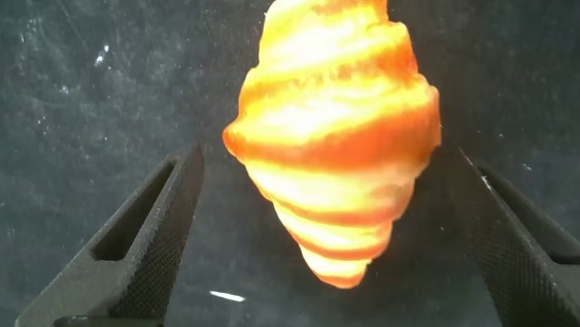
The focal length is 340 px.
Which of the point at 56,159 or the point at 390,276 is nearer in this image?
the point at 56,159

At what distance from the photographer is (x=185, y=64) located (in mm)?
147

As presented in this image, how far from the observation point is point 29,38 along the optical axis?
146 millimetres

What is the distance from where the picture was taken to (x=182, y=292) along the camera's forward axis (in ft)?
0.677

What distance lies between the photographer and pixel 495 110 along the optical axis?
0.148m

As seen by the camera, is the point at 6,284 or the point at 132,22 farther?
the point at 6,284

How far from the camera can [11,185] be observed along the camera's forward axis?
0.178 m

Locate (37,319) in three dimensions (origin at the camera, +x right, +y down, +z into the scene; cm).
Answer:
(-5.0, 3.1, 6.6)

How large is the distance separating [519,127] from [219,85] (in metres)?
0.138

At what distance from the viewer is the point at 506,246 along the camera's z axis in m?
0.088

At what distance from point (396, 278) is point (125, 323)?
0.164m

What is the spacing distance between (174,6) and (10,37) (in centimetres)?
7.3

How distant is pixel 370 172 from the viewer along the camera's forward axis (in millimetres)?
114

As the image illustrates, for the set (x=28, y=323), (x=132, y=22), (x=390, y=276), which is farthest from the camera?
(x=390, y=276)

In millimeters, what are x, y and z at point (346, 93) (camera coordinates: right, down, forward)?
(18, -22, 108)

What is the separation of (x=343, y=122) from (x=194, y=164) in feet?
0.175

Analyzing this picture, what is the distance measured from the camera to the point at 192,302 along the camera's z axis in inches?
8.27

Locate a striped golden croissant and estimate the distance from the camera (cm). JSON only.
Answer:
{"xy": [332, 119], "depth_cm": 10.9}
